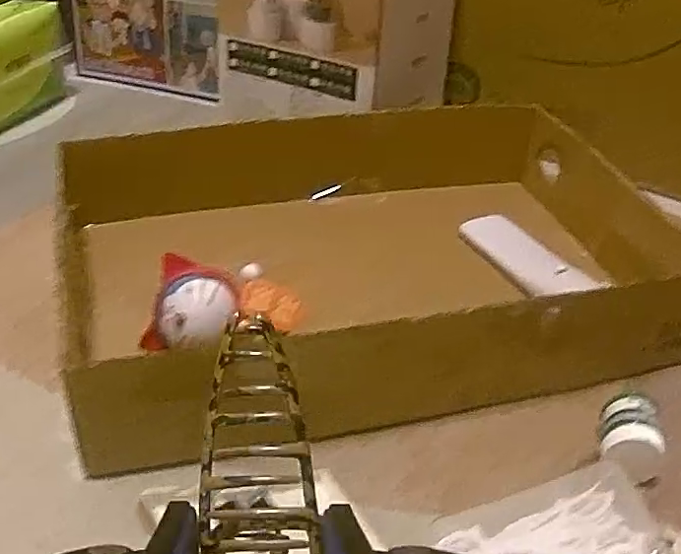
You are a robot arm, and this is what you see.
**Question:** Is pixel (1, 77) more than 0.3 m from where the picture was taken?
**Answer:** Yes.

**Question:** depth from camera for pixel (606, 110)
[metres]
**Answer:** 0.546 m.

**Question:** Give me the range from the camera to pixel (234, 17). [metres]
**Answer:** 0.496 m.

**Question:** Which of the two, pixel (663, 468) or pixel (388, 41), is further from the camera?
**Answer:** Pixel (388, 41).

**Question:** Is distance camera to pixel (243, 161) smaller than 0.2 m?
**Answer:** No.

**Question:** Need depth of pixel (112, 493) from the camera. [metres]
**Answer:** 0.287 m.

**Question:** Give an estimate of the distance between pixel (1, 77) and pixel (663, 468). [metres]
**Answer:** 0.550 m.

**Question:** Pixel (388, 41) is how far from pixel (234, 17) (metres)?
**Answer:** 0.115 m.

